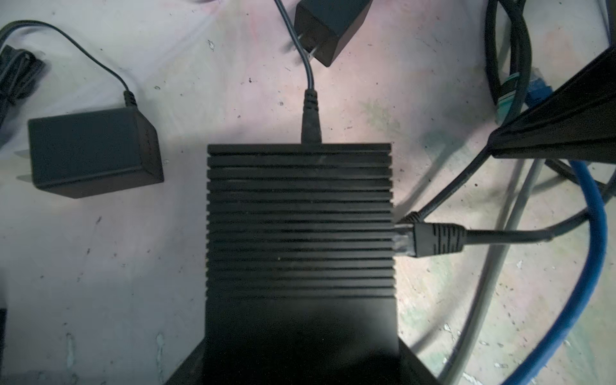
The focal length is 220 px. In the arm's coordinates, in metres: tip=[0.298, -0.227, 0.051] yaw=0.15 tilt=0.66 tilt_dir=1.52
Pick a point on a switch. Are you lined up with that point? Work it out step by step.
Switch: pixel (300, 217)
Where the gripper would land if lowered straight down: (286, 310)
Error right in the picture ≈ -0.003 m
Error up in the picture ≈ 0.044 m
Picture right, in the arm's axes = (cos(yaw), sin(yaw)) = (cos(0.15), sin(0.15)) = (0.989, 0.149)
Picture up, in the arm's axes = (-sin(yaw), cos(yaw)) = (-0.149, 0.989)
Move = error right × picture right + error up × picture up = -0.003 × (0.989, 0.149) + 0.044 × (-0.149, 0.989) = (-0.010, 0.043) m
Goal = tip + move = (0.298, -0.227) + (-0.010, 0.043) = (0.288, -0.184) m
Distance to move = √((-0.010)² + 0.043²) = 0.044 m
Lined up (within 0.02 m)? 0.044 ≥ 0.02, so no
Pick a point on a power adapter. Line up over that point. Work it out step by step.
Power adapter: pixel (329, 26)
Where the gripper would land if lowered straight down: (286, 310)
Error right in the picture ≈ 0.023 m
Error up in the picture ≈ 0.166 m
Picture right, in the arm's axes = (cos(yaw), sin(yaw)) = (cos(0.15), sin(0.15)) = (0.989, 0.149)
Picture up, in the arm's axes = (-sin(yaw), cos(yaw)) = (-0.149, 0.989)
Move = error right × picture right + error up × picture up = 0.023 × (0.989, 0.149) + 0.166 × (-0.149, 0.989) = (-0.002, 0.168) m
Goal = tip + move = (0.298, -0.227) + (-0.002, 0.168) = (0.296, -0.059) m
Distance to move = √((-0.002)² + 0.168²) = 0.168 m
Lined up before moving (within 0.02 m)? 0.168 ≥ 0.02, so no
